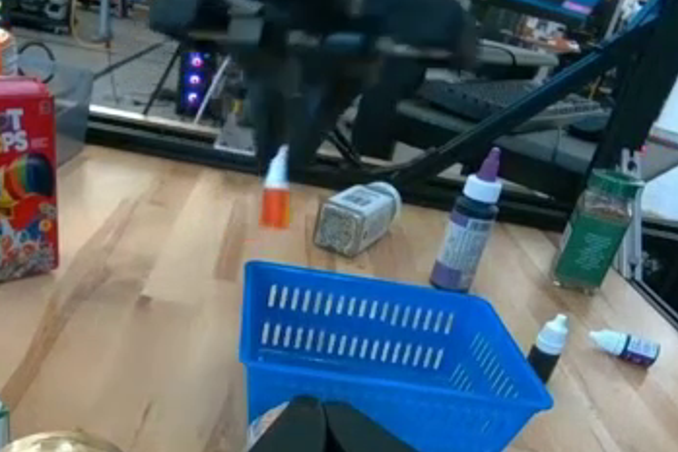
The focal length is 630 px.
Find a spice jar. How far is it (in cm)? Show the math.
Pixel: (593, 237)
Edges: (570, 288), (621, 173)
Apparent size = sqrt((621 - 570)**2 + (288 - 173)**2) = 126 px
Actual size ~ 12.0 cm
Distance from the camera = focal length * actual size / apparent size = 630 * 12.0 / 126 = 60.0 cm
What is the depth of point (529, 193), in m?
0.831
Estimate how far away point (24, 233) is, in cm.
45.2
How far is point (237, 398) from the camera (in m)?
0.394
